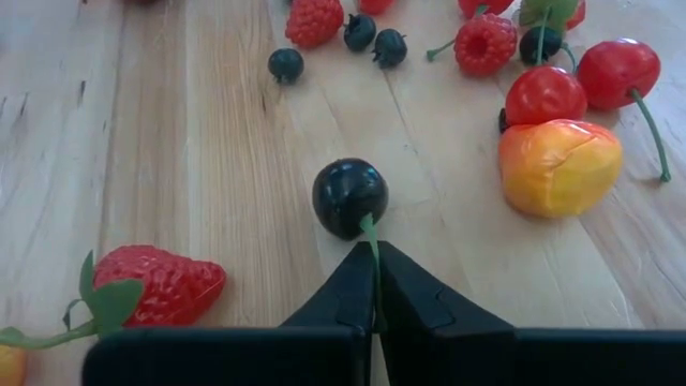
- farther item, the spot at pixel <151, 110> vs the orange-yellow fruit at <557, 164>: The spot at pixel <151, 110>.
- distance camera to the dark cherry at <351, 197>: 10.4 cm.
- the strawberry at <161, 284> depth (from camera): 8.9 cm.
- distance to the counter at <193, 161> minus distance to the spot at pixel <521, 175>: 3.2 cm.
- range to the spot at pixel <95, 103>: 15.6 cm.
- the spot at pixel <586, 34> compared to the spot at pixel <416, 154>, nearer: The spot at pixel <416, 154>.
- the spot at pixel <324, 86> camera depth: 15.1 cm.
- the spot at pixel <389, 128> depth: 13.7 cm.
